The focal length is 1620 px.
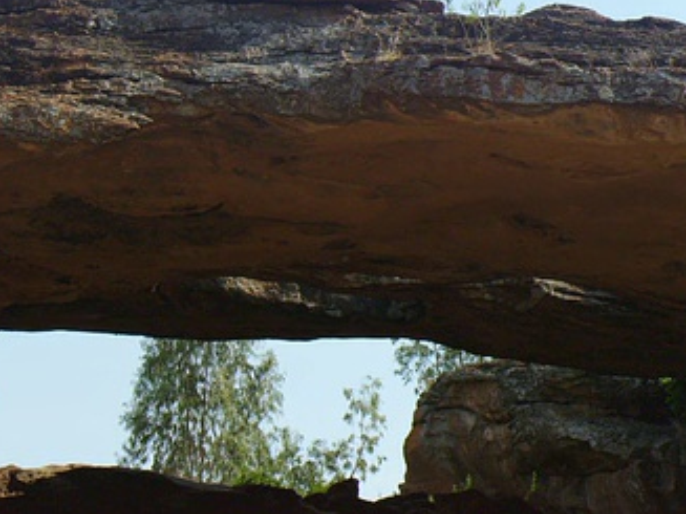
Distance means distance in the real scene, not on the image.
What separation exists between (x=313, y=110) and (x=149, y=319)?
4.13 metres

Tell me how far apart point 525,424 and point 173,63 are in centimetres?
796

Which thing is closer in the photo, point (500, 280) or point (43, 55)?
point (43, 55)

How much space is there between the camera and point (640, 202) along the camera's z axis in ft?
30.4

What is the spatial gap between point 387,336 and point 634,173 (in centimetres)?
362

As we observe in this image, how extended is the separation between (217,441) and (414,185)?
14.5 meters

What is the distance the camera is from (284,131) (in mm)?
8109

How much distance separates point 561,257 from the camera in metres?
10.2

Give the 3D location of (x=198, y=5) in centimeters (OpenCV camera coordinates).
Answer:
(-76, -133, 854)

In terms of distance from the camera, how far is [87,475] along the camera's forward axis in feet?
42.7

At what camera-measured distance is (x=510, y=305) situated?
37.6 feet

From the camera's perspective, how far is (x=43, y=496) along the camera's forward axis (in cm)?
1272

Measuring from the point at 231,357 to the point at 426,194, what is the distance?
14620 millimetres

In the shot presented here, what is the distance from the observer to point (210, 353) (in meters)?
23.2

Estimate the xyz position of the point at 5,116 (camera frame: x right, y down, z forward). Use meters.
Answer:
(-1.65, -0.69, 7.86)

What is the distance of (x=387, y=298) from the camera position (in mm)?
11644

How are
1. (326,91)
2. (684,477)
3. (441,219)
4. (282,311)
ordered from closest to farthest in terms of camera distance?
1. (326,91)
2. (441,219)
3. (282,311)
4. (684,477)

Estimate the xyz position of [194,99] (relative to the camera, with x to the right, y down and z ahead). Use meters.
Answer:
(-0.73, -0.77, 7.94)

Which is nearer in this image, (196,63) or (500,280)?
(196,63)

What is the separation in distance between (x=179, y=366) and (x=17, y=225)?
13.7 meters

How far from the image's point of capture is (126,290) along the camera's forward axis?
35.8 feet

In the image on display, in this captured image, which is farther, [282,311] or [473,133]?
[282,311]

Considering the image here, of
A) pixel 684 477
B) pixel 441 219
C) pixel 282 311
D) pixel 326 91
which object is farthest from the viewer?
pixel 684 477
